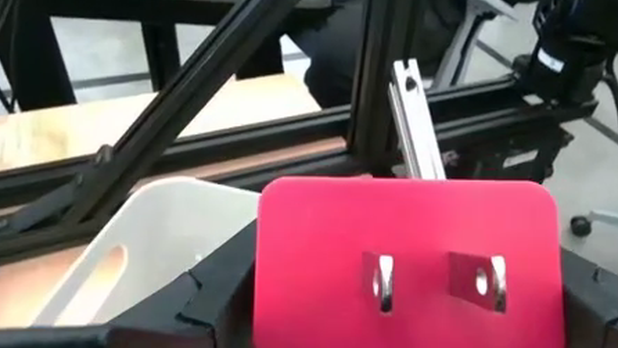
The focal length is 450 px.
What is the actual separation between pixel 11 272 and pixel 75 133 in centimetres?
14.6

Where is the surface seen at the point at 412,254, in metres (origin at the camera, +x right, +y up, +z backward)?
(0.016, -0.012, -0.067)

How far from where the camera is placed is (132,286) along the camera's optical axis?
24.6 centimetres

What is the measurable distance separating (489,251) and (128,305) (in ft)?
0.722

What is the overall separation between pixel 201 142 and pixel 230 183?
2.04 inches

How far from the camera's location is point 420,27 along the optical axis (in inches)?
12.34

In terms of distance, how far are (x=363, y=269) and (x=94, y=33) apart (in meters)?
2.444

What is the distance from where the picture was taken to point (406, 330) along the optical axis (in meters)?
0.066

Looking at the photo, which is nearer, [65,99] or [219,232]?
[219,232]

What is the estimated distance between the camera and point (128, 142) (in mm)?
286

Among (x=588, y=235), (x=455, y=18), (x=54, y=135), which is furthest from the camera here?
(x=588, y=235)

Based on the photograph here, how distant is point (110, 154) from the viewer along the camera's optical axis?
289 millimetres

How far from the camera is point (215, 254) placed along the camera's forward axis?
0.084 meters

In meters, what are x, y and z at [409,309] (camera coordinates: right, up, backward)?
(0.015, -0.020, -0.066)

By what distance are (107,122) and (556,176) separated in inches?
64.17

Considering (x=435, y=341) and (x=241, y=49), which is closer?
(x=435, y=341)

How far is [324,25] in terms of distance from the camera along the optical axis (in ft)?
4.094

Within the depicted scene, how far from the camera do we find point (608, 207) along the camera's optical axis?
1505 millimetres

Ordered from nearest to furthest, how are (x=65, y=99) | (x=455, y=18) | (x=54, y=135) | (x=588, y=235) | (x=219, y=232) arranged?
(x=219, y=232)
(x=54, y=135)
(x=65, y=99)
(x=455, y=18)
(x=588, y=235)

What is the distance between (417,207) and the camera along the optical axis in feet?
0.225

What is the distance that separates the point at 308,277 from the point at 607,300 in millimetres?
43

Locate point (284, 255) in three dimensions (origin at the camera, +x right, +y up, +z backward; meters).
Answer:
(-0.004, -0.012, -0.068)

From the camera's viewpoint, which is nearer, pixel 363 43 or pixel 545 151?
pixel 363 43
